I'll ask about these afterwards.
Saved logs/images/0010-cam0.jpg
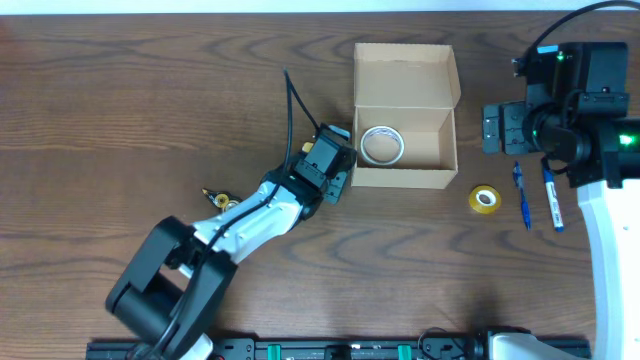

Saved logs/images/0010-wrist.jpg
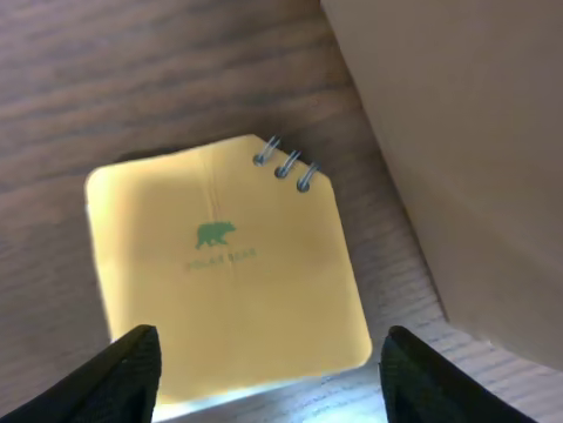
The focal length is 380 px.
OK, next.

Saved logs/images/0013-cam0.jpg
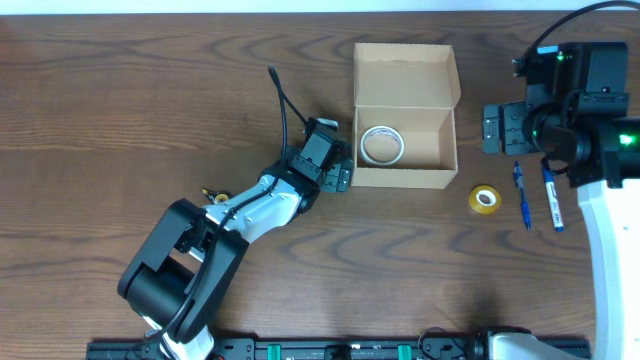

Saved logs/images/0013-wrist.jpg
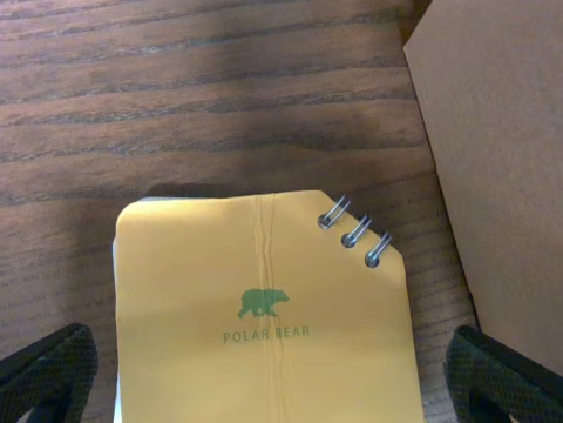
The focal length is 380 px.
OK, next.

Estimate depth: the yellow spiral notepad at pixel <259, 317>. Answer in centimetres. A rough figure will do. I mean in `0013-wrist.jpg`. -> Depth: 10 cm.
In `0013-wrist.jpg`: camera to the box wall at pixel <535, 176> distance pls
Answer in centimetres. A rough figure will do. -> The box wall at pixel <535, 176> sits about 8 cm away.
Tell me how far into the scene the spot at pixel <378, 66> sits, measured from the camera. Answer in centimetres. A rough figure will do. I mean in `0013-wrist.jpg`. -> Roughly 14 cm.
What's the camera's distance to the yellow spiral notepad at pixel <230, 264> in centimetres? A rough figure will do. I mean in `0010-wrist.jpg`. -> That's 12 cm.
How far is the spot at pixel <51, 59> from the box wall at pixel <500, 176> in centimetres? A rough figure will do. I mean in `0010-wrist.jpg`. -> ~16 cm
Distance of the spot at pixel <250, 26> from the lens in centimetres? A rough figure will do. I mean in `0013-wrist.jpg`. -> The depth is 14 cm.
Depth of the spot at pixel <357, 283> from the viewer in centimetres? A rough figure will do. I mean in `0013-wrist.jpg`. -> Maybe 11 cm.
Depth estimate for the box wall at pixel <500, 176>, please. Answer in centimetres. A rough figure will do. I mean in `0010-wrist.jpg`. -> It's about 8 cm away.
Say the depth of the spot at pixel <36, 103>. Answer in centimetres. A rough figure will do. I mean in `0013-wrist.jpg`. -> Looks like 13 cm.
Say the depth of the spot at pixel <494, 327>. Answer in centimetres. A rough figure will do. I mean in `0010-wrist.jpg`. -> The camera is 10 cm from the spot at pixel <494, 327>.
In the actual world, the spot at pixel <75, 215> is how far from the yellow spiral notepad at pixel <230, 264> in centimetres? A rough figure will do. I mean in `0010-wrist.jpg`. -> That's roughly 7 cm.
